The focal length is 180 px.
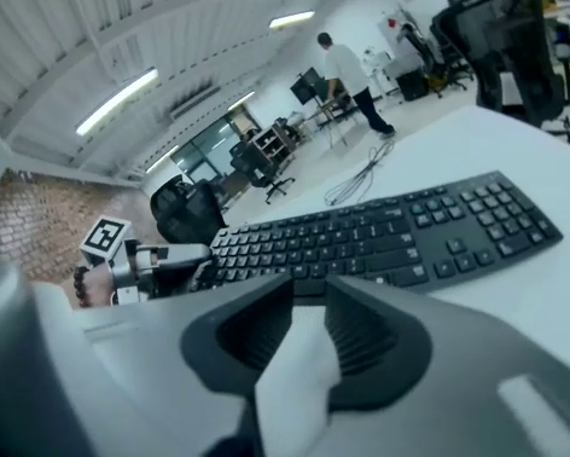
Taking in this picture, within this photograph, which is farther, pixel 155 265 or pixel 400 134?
pixel 400 134

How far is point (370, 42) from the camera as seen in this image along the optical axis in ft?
7.12

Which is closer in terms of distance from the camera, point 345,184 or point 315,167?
point 345,184

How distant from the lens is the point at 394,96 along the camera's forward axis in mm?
2694

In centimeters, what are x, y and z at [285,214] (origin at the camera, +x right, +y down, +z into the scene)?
(0.1, -4.1, 54.6)

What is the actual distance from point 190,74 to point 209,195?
10.197 feet

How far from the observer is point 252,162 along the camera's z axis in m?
2.65

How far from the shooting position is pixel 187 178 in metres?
4.74

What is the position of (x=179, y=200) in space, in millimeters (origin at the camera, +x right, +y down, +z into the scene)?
(-556, -129, 898)

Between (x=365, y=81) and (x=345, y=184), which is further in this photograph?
(x=365, y=81)

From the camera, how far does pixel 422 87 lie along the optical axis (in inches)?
68.63

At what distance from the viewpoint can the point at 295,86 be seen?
416.7 cm

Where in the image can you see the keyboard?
(401, 231)

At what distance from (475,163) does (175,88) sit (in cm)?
396.4

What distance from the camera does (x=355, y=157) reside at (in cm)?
215.4

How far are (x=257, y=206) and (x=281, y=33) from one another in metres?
4.16

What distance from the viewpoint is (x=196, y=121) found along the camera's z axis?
424.0cm

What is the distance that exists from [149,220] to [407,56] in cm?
609.3
